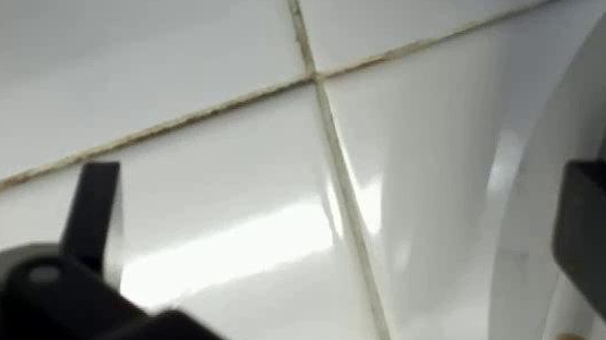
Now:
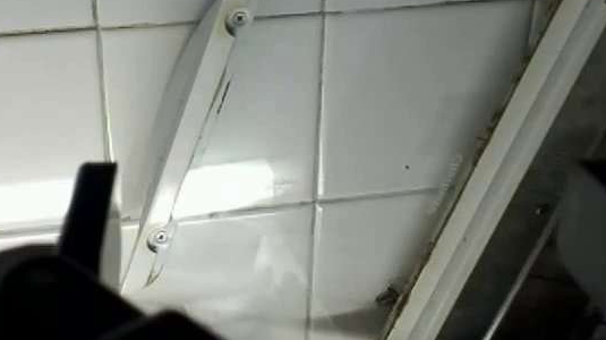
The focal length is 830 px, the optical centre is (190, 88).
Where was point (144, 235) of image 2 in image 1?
out of view
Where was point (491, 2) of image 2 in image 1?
out of view
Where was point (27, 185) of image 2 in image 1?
out of view
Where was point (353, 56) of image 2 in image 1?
out of view
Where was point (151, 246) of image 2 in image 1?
out of view
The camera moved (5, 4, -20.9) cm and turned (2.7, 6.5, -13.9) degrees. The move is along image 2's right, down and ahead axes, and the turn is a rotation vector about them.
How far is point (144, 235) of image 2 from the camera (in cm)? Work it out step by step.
Same point in image 1: out of view, so can't triangulate
Depth ≈ 45.5 cm
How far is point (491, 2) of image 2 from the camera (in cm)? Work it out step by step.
Same point in image 1: out of view, so can't triangulate
Depth ≈ 42.5 cm
